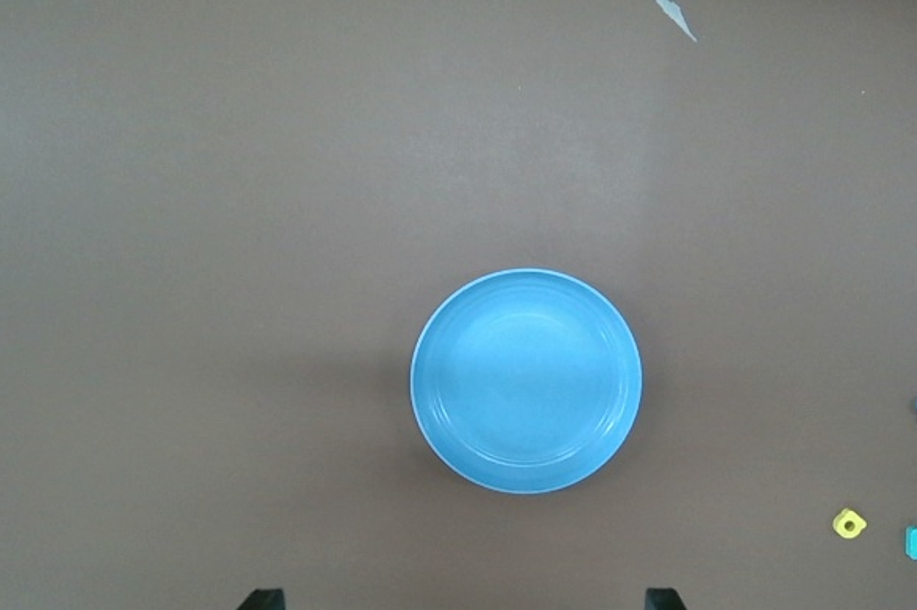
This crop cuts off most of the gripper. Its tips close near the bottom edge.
How far must I push the gripper forward so the fingertips line up with the blue plate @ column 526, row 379, in centimetres?
Answer: 37.7
Would you say the blue plate is left or right of the gripper?
Answer: right
Please report the up or down distance, in the wrist camera image, between the gripper's pointing line and the blue plate. (in centimetres) Use signs: + is up.
Answer: +2.2
